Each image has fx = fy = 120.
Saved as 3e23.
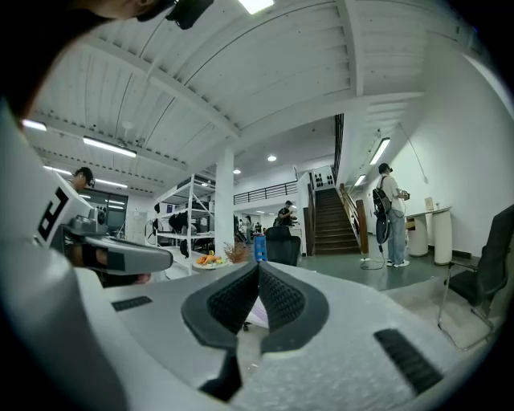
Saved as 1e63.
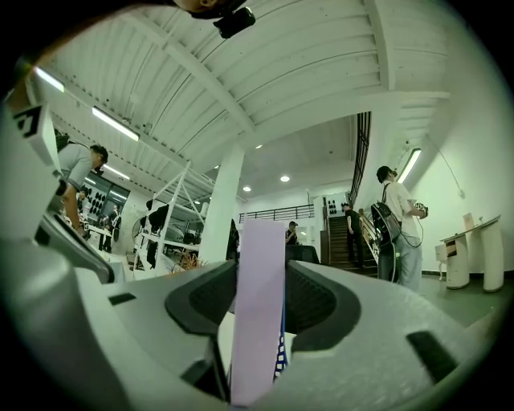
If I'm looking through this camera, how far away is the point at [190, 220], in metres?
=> 1.90 m
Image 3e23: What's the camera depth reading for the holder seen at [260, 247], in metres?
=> 0.88 m
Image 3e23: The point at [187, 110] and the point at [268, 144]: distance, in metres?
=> 5.91 m
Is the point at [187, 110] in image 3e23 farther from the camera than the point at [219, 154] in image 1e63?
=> no
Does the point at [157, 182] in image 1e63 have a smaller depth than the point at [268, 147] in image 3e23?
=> yes
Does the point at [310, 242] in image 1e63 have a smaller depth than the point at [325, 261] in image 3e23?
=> no
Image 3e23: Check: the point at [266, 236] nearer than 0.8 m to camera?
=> no
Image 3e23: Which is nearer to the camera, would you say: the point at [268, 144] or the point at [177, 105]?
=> the point at [177, 105]
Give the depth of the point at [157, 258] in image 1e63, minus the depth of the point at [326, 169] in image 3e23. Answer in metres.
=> -6.51 m
